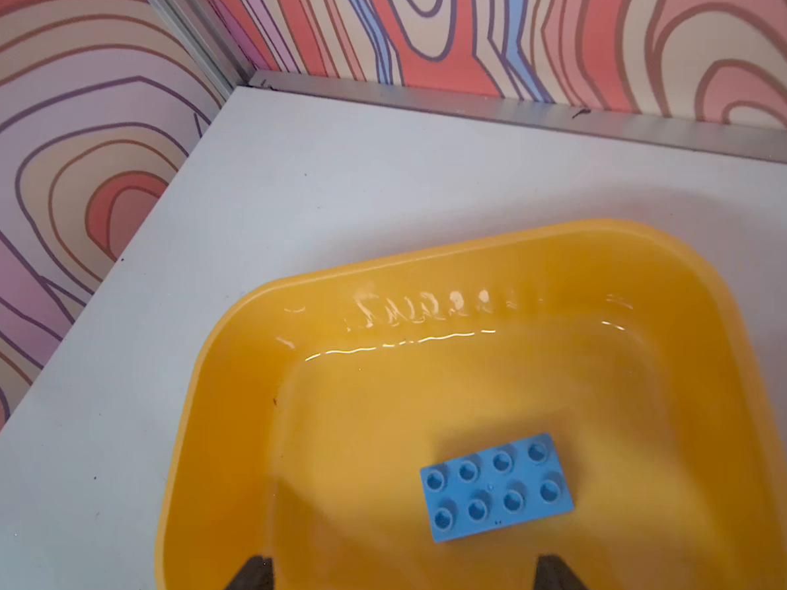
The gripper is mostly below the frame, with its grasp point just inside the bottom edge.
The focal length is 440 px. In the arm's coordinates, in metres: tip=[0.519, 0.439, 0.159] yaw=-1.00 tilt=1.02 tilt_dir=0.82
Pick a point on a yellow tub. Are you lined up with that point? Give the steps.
Yellow tub: pixel (227, 455)
Spot straight below the gripper: (499, 584)
Gap right in the image ≈ -0.134 m
Gap up in the image ≈ 0.060 m
Image right, in the arm's axes = (cos(yaw), sin(yaw)) = (cos(-1.00), sin(-1.00)) = (0.540, -0.841)
Image up, in the arm's axes = (-sin(yaw), cos(yaw)) = (0.841, 0.540)
Move = gap right × image right + gap up × image up = -0.134 × (0.540, -0.841) + 0.060 × (0.841, 0.540) = (-0.022, 0.145) m
New position = tip + move = (0.519, 0.439) + (-0.022, 0.145) = (0.497, 0.584) m
Distance to move = √((-0.022)² + 0.145²) = 0.147 m
Lined up (within 0.02 m)? 0.147 ≥ 0.02, so no
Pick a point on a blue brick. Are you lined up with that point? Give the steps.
Blue brick: pixel (497, 487)
Spot straight below the gripper: (499, 584)
Gap right in the image ≈ 0.007 m
Gap up in the image ≈ 0.036 m
Image right, in the arm's axes = (cos(yaw), sin(yaw)) = (cos(-1.00), sin(-1.00)) = (0.540, -0.841)
Image up, in the arm's axes = (-sin(yaw), cos(yaw)) = (0.841, 0.540)
Move = gap right × image right + gap up × image up = 0.007 × (0.540, -0.841) + 0.036 × (0.841, 0.540) = (0.034, 0.014) m
New position = tip + move = (0.519, 0.439) + (0.034, 0.014) = (0.553, 0.453) m
Distance to move = √(0.034² + 0.014²) = 0.037 m
Lined up (within 0.02 m)? 0.037 ≥ 0.02, so no
